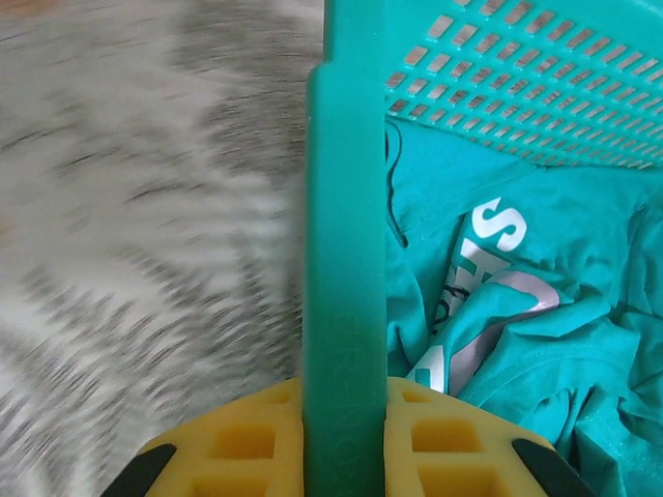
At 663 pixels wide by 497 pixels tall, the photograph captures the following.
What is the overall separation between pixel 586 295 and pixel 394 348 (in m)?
0.12

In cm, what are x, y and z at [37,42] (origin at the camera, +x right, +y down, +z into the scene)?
(-10.9, -7.5, 14.6)

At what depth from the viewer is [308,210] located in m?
0.07

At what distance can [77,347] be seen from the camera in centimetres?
14.4

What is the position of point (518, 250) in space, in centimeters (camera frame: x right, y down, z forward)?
(10.0, 0.0, 22.0)

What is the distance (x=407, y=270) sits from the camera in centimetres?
18.5

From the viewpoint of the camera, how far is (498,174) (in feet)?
0.73

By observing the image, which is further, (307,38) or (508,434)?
(307,38)

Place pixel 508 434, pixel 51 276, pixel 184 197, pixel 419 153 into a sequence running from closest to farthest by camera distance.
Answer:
pixel 508 434 < pixel 51 276 < pixel 184 197 < pixel 419 153

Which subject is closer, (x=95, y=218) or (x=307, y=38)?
(x=95, y=218)

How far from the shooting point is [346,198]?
0.07m

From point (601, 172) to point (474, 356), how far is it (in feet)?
0.52

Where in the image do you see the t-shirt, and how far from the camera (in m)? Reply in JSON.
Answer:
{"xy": [519, 310], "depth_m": 0.192}

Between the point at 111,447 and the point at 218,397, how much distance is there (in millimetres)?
40

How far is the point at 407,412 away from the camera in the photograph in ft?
0.24

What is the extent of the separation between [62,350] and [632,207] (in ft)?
1.06

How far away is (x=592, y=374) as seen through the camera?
20.6 cm

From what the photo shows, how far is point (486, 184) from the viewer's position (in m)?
0.22
